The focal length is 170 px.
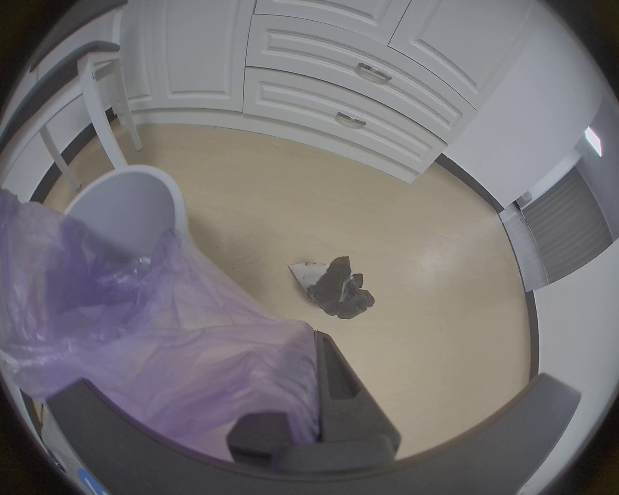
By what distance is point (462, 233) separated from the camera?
70.2cm

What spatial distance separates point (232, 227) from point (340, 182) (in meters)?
0.391

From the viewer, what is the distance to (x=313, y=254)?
0.414 m

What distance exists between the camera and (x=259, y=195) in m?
0.451

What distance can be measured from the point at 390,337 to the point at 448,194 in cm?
100.8

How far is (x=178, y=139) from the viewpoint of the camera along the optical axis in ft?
1.577

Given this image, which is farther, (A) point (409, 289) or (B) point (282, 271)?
(A) point (409, 289)

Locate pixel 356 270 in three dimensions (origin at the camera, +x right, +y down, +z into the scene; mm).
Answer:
(122, 60, 426)

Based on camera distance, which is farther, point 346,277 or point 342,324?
point 342,324

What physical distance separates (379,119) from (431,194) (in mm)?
521

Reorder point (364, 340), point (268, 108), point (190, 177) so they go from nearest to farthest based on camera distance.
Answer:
point (364, 340) < point (190, 177) < point (268, 108)

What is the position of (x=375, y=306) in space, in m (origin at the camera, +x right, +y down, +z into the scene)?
(0.166, 0.148, 0.396)

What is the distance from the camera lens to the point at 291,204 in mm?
465

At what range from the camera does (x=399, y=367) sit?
0.338 m

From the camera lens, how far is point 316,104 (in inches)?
18.38

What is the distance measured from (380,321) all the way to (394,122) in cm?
65.0

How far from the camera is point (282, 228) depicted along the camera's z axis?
1.389ft

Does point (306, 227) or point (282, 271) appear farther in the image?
point (306, 227)

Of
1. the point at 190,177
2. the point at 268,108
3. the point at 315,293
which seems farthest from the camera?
the point at 268,108

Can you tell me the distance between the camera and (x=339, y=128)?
0.539m

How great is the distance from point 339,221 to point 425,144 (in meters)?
0.496

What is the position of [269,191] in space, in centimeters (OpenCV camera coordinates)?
(-11.8, -16.4, 46.6)

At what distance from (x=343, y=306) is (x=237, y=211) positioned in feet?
1.141
